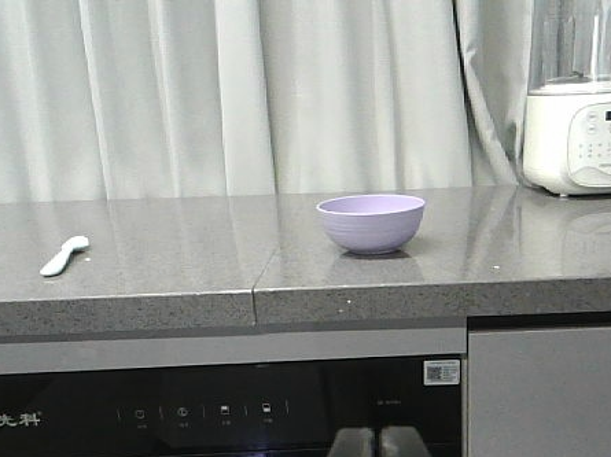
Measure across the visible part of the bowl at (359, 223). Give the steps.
Physical size ≈ 11.4 cm
Edge pixels: (323, 223), (419, 223)
Size in the image = 419 - 323 = 96 px
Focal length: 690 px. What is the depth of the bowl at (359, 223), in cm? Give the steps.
Depth = focal length · physical size / size in the image = 690 · 11.4 / 96 = 81.9 cm
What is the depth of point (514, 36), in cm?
127.3
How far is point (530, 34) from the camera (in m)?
1.244
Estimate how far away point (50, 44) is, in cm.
124.1
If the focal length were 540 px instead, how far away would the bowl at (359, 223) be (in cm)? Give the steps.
Depth = focal length · physical size / size in the image = 540 · 11.4 / 96 = 64.1 cm
